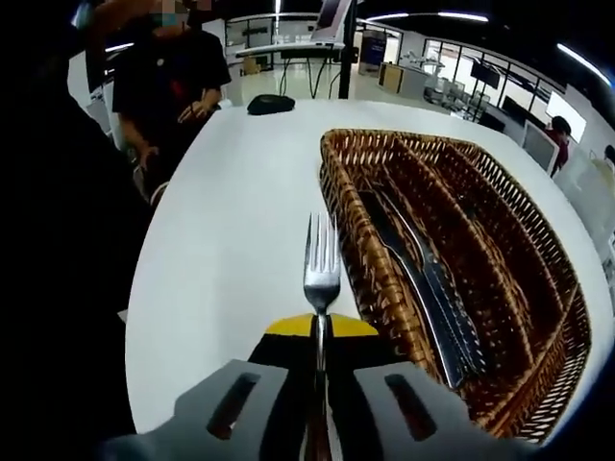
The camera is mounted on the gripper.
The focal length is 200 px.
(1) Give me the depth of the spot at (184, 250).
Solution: 0.146 m
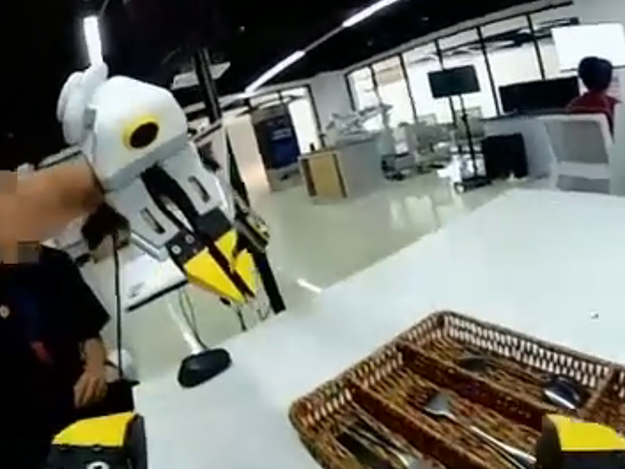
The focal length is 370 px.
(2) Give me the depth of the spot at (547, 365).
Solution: 0.342 m
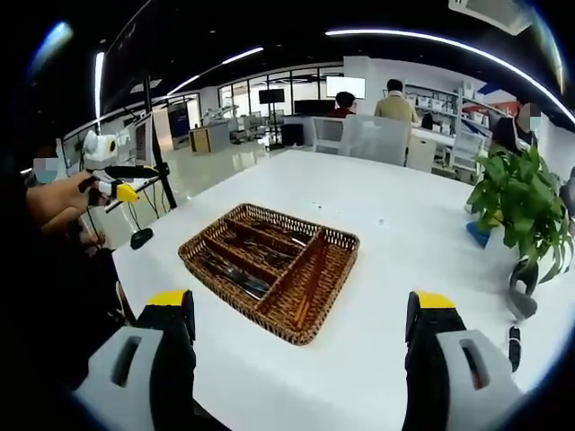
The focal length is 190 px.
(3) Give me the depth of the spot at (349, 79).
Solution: 2.495 m
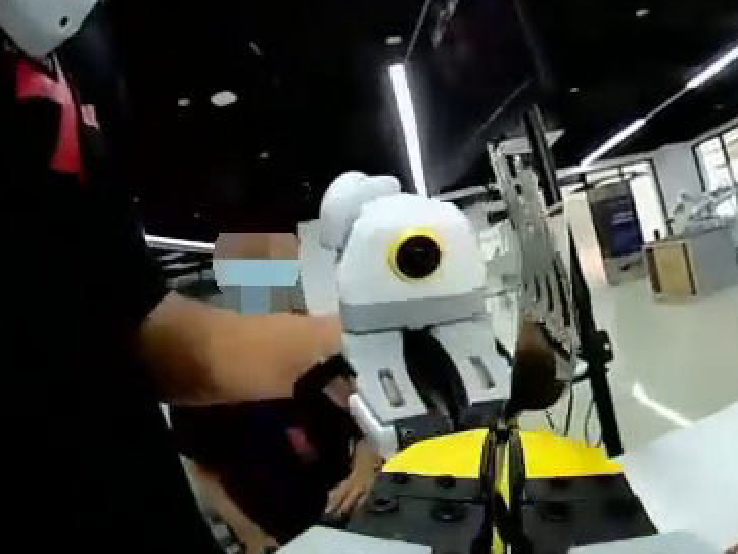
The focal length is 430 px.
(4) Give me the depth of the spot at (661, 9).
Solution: 2.293 m
